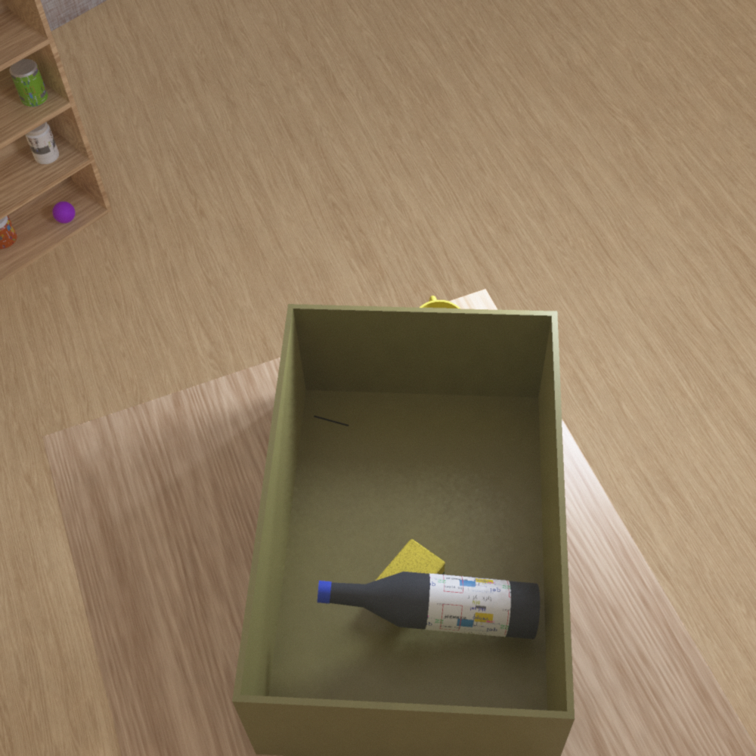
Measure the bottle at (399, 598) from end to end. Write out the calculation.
Actual span ≈ 30.0 cm
Endpoints: (318, 591), (539, 611)
Span in the image = sqrt((539 - 318)^2 + (611 - 591)^2) = 222 px
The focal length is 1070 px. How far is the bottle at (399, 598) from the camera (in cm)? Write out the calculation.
Depth = focal length * actual span / span in the image = 1070 * 30.0 / 222 = 144.6 cm
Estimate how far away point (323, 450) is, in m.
1.706
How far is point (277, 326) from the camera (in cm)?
304.2
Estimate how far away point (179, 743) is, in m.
1.451
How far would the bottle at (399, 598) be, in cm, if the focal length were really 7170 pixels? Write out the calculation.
Depth = focal length * actual span / span in the image = 7170 * 30.0 / 222 = 968.9 cm
